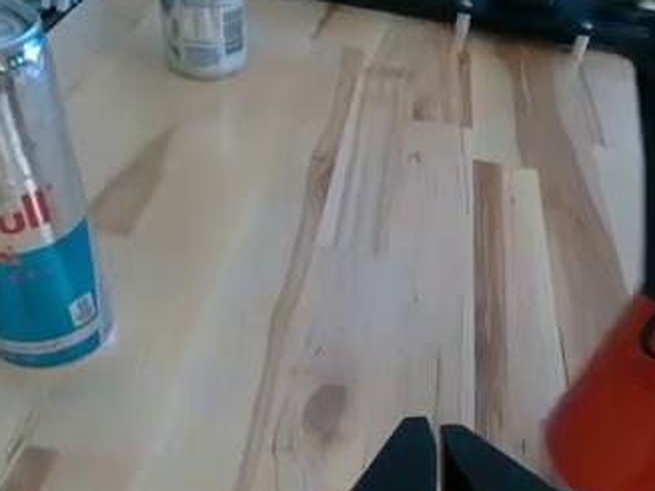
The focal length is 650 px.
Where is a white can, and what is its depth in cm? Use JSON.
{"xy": [205, 35], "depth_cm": 43.0}
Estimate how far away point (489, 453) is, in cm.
9.0
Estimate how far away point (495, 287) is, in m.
0.351
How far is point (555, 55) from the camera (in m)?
0.572
